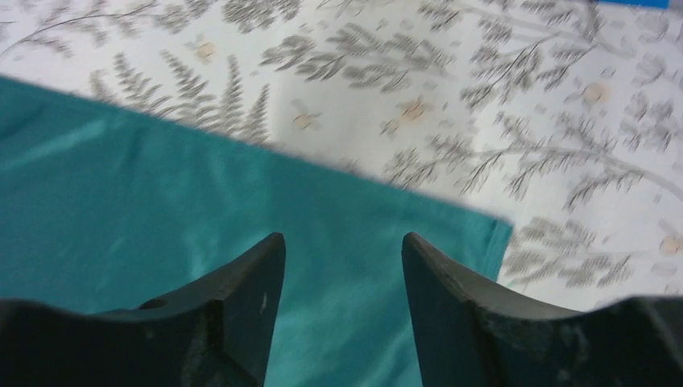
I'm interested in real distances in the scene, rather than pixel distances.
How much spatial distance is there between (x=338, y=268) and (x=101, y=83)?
0.604 ft

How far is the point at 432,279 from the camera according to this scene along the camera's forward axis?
0.320 ft

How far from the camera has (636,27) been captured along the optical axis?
18.4cm

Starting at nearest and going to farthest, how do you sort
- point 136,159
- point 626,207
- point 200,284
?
point 200,284 < point 626,207 < point 136,159

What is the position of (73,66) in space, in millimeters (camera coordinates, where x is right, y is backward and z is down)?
(-168, -214, -81)

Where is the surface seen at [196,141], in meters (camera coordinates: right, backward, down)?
(-0.088, -0.206, -0.033)

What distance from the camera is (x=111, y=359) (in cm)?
4.6

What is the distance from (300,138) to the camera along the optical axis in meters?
0.20

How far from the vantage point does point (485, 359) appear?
0.202ft

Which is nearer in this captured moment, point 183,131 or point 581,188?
point 581,188

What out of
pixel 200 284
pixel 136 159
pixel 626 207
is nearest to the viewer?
pixel 200 284

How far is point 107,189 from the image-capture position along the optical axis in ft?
0.69

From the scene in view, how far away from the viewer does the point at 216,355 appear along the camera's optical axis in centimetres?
7.2

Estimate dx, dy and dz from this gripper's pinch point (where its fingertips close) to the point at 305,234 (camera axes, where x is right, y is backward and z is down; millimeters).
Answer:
(-21, -49, 3)

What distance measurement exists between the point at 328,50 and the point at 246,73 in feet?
0.16

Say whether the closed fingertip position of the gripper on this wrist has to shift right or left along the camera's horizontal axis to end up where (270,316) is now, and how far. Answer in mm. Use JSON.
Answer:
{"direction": "left", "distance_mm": 25}

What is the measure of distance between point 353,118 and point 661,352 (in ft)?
0.58

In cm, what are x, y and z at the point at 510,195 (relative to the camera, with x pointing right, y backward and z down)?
(9.0, -18.9, -0.1)

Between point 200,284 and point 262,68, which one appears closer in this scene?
point 200,284

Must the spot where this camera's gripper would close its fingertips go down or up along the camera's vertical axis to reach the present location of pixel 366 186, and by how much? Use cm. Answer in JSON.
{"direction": "up", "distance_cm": 2.4}

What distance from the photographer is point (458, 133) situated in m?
0.19

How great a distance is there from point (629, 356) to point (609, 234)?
0.19m

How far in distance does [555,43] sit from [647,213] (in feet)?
0.34

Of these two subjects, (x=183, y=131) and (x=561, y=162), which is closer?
(x=561, y=162)

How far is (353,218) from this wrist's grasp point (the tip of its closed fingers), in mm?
47

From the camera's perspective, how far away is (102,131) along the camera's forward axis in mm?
211

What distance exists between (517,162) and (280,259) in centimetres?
13.6
